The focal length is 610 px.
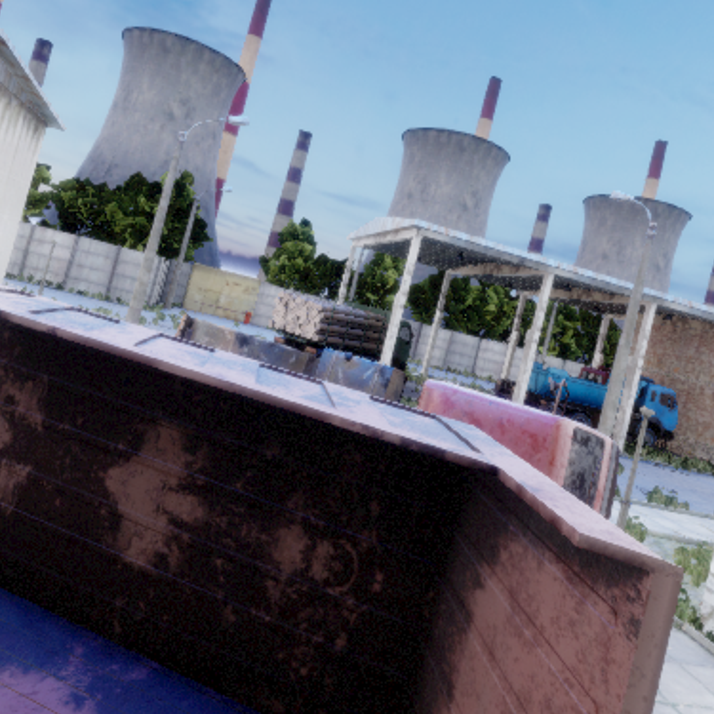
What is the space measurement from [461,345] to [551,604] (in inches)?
2132

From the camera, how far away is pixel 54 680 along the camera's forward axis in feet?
18.8

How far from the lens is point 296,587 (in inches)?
233

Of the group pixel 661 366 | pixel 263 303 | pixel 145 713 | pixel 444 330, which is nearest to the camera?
pixel 145 713

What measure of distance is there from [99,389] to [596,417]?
31801 mm

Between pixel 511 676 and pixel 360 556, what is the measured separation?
196 centimetres

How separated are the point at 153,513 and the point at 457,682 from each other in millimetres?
3269

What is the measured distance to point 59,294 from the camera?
37633 millimetres

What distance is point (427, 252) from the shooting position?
36.5 meters

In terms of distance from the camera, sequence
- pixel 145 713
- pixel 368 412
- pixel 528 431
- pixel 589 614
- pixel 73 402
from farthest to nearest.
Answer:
pixel 528 431
pixel 73 402
pixel 145 713
pixel 368 412
pixel 589 614

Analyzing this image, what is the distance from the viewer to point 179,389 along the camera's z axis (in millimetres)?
6225

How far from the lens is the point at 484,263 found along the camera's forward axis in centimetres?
3630

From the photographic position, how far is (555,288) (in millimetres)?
38713

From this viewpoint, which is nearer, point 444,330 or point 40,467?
point 40,467

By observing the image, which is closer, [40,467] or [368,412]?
[368,412]

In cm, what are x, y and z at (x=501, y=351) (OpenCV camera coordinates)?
(1379, -88, 5810)

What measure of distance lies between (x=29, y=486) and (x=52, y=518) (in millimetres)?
439

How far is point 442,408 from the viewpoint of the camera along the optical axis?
298 inches

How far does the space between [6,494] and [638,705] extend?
631cm

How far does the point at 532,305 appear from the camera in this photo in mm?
65149

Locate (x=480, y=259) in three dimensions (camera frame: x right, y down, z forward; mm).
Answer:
(7255, -5835, 35045)

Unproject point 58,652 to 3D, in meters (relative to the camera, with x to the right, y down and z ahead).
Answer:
(-2.77, 2.68, 6.10)

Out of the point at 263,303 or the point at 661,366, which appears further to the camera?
the point at 263,303
